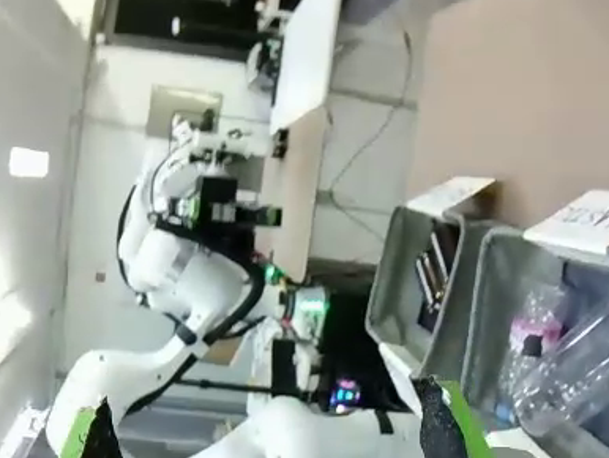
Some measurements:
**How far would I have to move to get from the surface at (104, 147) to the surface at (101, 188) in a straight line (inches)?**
17.3 inches

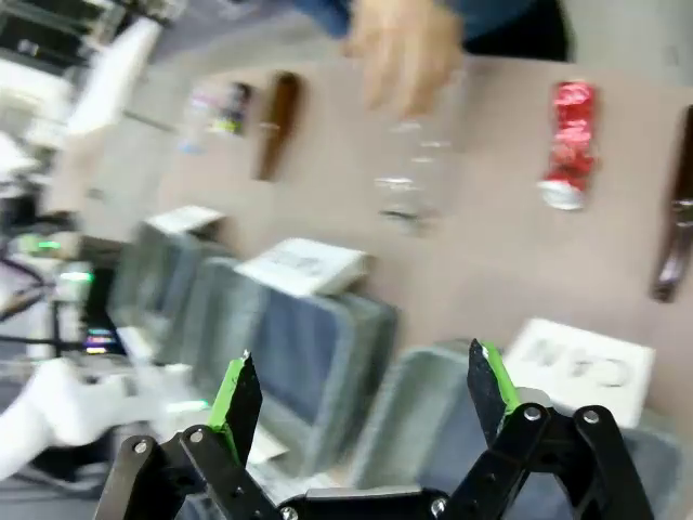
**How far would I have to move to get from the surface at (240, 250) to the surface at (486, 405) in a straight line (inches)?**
23.8 inches

